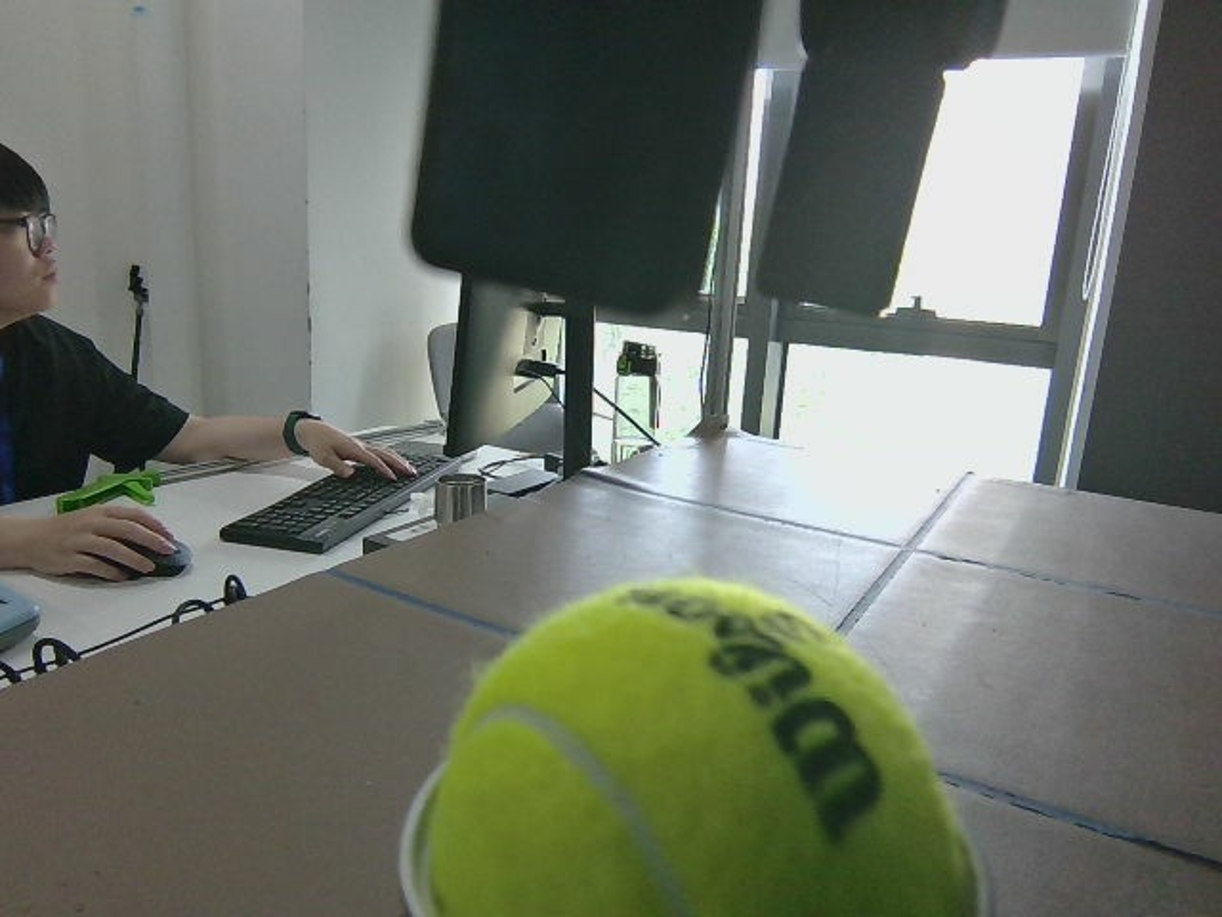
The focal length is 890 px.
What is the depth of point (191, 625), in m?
0.638
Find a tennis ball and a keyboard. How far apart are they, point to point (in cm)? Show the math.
Tennis ball: at (676, 749), depth ≈ 11.9 cm
Keyboard: at (333, 507), depth ≈ 119.0 cm
Offset in the image plane ≈ 38.3 cm
Depth offset = 119.0 - 11.9 = 107.1 cm
Total distance = √(offset in the image plane² + depth offset²) = √(38.3² + 107.1²) = 113.7 cm
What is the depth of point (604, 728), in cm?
12.3
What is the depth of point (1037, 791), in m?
0.493
